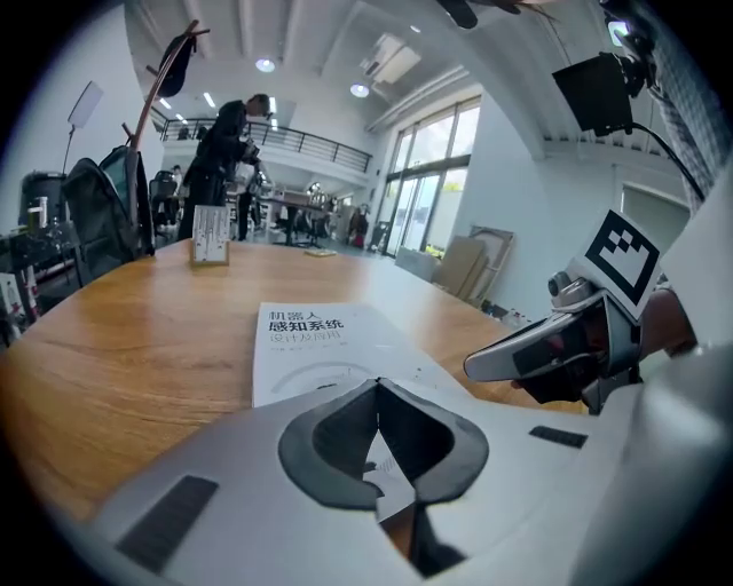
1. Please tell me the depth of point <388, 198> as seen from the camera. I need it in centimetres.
470.1cm.
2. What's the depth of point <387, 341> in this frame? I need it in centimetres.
21.8cm.
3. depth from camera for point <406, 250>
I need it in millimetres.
3172mm.
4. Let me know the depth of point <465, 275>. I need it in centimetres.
234.8cm.
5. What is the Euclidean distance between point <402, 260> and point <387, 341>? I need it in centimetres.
316.3cm.
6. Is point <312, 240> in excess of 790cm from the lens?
No.
